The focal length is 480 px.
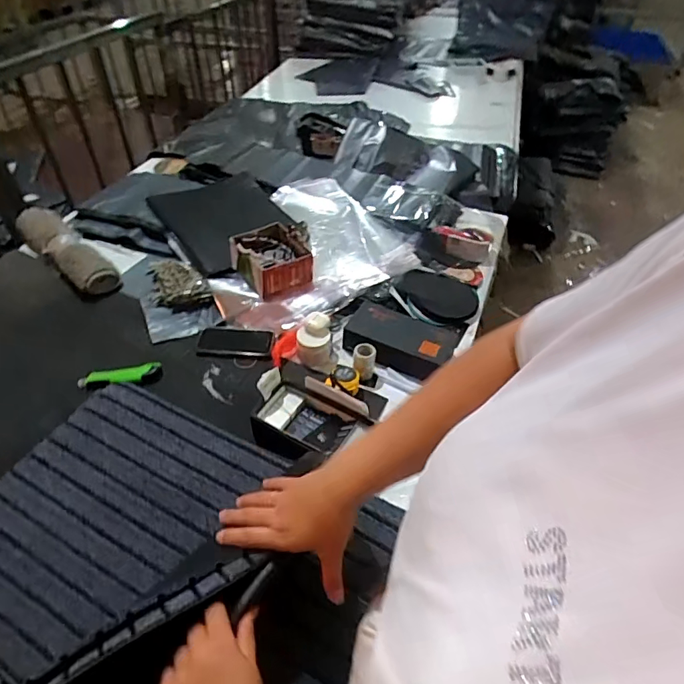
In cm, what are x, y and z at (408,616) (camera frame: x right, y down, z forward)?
(3.4, 14.1, 25.0)

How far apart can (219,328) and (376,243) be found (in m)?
0.439

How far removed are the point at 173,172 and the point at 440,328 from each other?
97.0cm

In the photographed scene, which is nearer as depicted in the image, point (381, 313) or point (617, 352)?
point (617, 352)

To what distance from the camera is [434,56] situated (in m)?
2.542

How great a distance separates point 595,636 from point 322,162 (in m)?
1.447

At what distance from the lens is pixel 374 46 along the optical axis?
2.426 m

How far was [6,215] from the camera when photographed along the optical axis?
1.529 metres

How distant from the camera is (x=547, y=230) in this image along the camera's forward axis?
236.5cm

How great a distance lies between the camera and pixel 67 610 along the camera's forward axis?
57.6 centimetres

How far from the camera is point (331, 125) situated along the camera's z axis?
1579mm

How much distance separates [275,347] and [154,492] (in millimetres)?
379

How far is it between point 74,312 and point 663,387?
3.423 feet

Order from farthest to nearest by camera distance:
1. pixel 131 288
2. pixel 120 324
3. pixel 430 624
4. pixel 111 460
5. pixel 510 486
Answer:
pixel 131 288 → pixel 120 324 → pixel 111 460 → pixel 510 486 → pixel 430 624

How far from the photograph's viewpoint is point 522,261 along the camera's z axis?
2436 millimetres

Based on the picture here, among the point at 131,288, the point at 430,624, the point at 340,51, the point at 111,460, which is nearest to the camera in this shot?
the point at 430,624

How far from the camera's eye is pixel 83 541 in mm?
634

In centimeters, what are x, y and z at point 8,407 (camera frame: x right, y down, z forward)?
(-61.5, 12.0, 85.4)

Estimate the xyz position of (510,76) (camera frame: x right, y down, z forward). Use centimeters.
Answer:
(79.8, -126.7, 234.4)

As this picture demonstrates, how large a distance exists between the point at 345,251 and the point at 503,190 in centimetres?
65.1

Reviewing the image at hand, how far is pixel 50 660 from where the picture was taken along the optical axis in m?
0.536

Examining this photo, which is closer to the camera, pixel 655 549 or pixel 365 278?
pixel 655 549

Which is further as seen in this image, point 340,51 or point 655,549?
point 340,51
